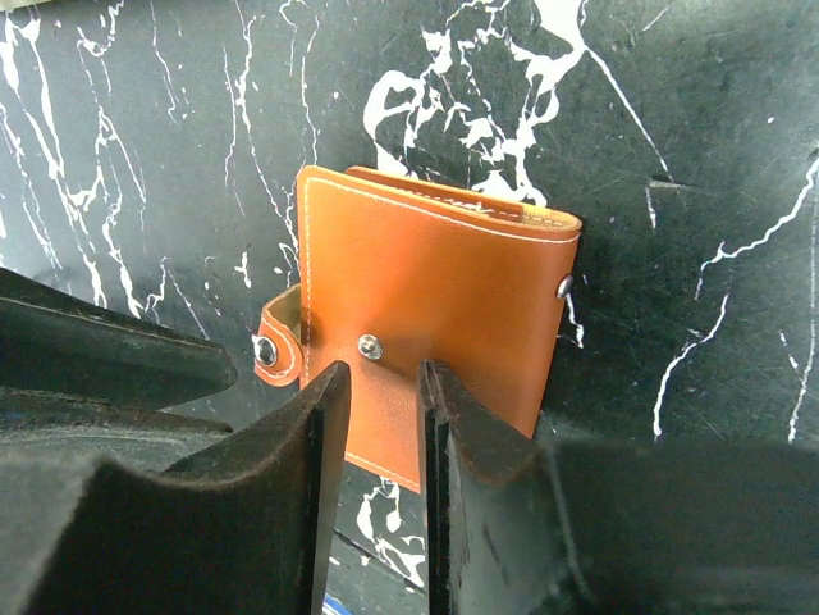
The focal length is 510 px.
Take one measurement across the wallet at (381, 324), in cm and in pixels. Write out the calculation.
Actual span ≈ 8.6 cm
Endpoints: (275, 298), (549, 366)
Span in the image = √((549 − 275)² + (366 − 298)²) = 282 px
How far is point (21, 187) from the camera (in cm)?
28.5
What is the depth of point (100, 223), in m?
0.253
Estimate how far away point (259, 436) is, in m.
0.087
